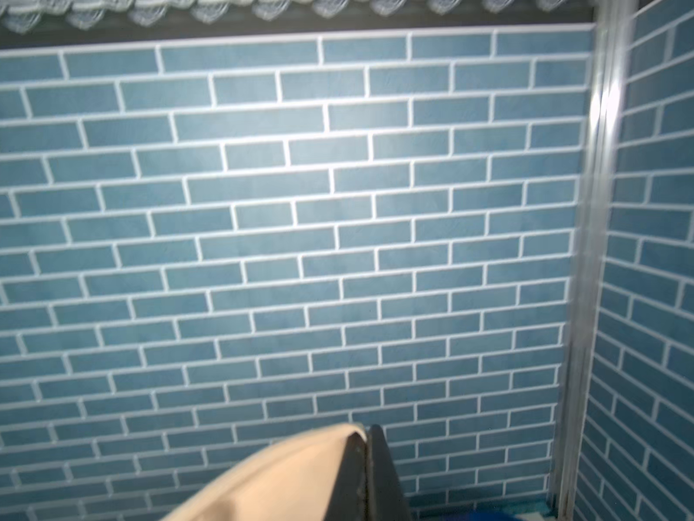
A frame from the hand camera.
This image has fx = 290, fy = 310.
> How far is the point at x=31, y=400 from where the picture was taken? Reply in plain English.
The depth of the point at x=31, y=400 is 52 cm.
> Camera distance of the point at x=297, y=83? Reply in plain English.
In camera coordinates, the point at x=297, y=83 has a depth of 42 cm.
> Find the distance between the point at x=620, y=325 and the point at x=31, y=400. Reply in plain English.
The direct distance between the point at x=620, y=325 and the point at x=31, y=400 works out to 98 cm.
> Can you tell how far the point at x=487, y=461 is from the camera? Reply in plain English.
In camera coordinates, the point at x=487, y=461 has a depth of 57 cm.
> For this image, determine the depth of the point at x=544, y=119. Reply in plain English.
Seen from the camera, the point at x=544, y=119 lies at a depth of 45 cm.
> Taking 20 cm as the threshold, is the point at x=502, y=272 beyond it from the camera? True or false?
true
